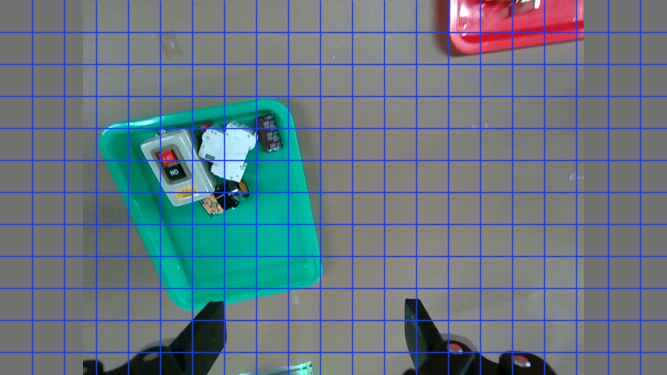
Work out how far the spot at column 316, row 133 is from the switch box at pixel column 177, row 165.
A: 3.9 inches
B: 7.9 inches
B

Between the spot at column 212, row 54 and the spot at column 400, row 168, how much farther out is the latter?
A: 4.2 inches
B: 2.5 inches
A

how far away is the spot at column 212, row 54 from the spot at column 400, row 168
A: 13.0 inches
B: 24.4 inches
A

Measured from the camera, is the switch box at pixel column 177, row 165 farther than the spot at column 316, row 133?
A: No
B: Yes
A

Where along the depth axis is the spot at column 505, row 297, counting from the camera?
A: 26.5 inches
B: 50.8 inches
A

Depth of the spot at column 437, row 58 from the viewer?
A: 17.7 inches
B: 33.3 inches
A

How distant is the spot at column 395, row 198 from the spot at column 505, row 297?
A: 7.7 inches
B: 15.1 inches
B

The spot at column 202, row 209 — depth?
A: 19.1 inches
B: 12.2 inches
A

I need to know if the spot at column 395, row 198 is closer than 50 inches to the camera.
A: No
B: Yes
B

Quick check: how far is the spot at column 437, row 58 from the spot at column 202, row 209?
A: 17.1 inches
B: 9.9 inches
A

